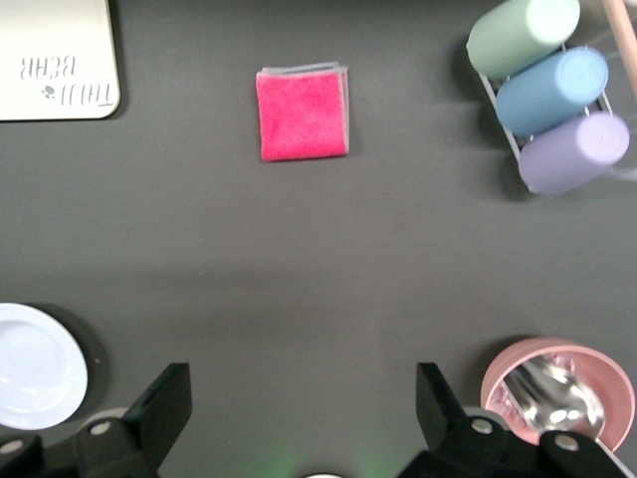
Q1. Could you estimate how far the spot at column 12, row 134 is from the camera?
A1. 56.0 cm

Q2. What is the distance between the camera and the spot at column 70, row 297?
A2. 61.3 cm

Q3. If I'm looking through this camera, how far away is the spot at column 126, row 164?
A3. 55.8 cm

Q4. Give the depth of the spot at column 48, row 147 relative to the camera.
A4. 56.0 cm

